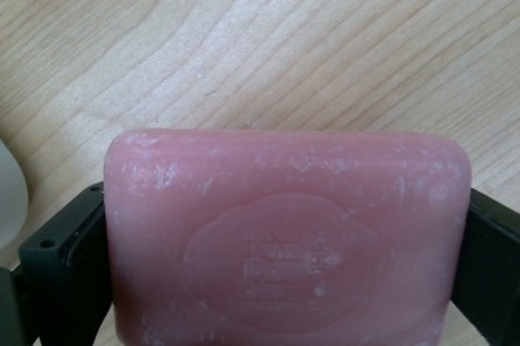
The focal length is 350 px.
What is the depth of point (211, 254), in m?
0.072
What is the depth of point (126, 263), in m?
0.075
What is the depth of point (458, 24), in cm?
10.9
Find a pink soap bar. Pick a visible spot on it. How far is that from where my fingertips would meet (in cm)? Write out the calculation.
Where the fingertips would meet: at (268, 197), depth ≈ 11.2 cm
Pink soap bar: at (286, 233), depth ≈ 7.0 cm
Ahead = object depth - fingertip depth = 7.0 - 11.2 = -4.2 cm
Right of the fingertips ≈ 0.0 cm
Down from the fingertips ≈ 0.7 cm
Straight-line distance = sqrt(ahead^2 + right^2 + down^2) = sqrt((-4.2)^2 + 0.0^2 + 0.7^2) = 4.3 cm
